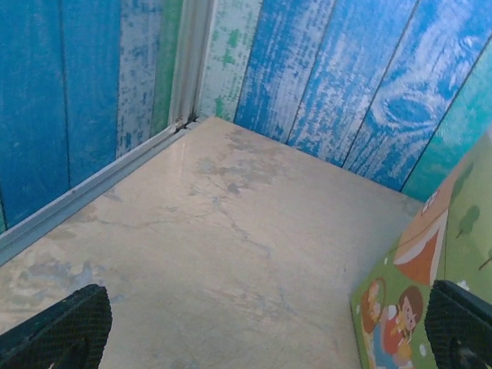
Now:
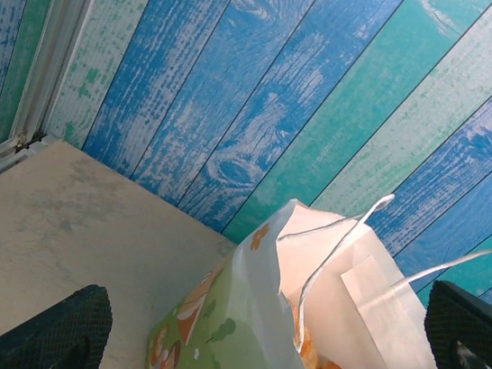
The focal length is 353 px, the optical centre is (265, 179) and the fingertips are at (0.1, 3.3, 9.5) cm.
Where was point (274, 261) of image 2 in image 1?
out of view
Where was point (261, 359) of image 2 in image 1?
out of view
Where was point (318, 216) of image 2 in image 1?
out of view
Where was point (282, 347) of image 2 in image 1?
out of view
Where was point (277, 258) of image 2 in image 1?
out of view
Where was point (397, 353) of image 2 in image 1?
out of view
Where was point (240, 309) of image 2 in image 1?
out of view
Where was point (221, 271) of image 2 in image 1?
[469, 168]
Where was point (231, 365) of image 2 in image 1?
out of view
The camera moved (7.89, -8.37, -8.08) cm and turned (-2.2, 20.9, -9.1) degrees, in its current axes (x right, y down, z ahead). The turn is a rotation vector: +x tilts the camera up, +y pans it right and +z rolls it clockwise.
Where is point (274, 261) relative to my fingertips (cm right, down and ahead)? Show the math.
Match in image 1: out of view, so can't triangulate
Depth ~ 23.5 cm
Right of the camera = (x - centre x) * depth / focal length = (274 - 265) * 23.5 / 353 = 0.6 cm
Down from the camera = (y - centre y) * depth / focal length = (261 - 179) * 23.5 / 353 = 5.5 cm
From the fingertips = (right, down, depth) - fingertips = (0.6, 5.5, 23.5) - (0.1, 3.3, 9.5) = (0.5, 2.2, 14.0) cm
Between the fingers? no
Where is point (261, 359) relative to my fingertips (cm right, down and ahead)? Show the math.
Match in image 1: out of view, so can't triangulate
Depth ~ 23.3 cm
Right of the camera = (x - centre x) * depth / focal length = (261 - 265) * 23.3 / 353 = -0.3 cm
Down from the camera = (y - centre y) * depth / focal length = (359 - 179) * 23.3 / 353 = 11.9 cm
From the fingertips = (right, down, depth) - fingertips = (-0.3, 11.9, 23.3) - (0.1, 3.3, 9.5) = (-0.4, 8.6, 13.8) cm
Between the fingers? no
